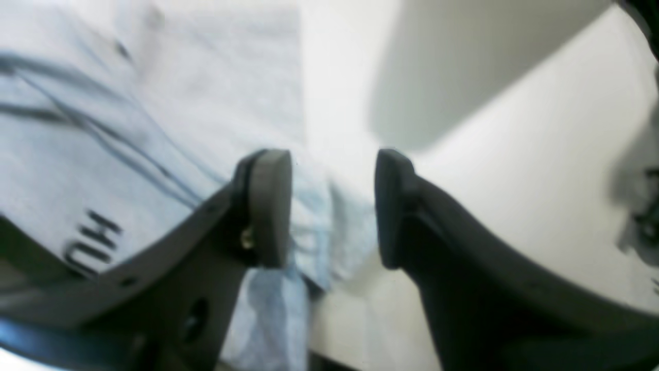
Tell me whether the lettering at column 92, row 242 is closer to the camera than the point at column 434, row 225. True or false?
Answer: false
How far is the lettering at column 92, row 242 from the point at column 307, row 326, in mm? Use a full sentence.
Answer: The Euclidean distance from the lettering at column 92, row 242 to the point at column 307, row 326 measures 183 mm.
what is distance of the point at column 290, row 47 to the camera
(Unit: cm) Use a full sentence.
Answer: Along the camera's viewing axis, the point at column 290, row 47 is 23.6 cm out.
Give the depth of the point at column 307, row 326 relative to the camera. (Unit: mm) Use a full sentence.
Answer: The z-distance from the camera to the point at column 307, row 326 is 207 mm.
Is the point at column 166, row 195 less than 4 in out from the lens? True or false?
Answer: false
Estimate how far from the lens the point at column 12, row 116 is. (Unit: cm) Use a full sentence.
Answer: In this image, the depth of the point at column 12, row 116 is roughly 23.0 cm.
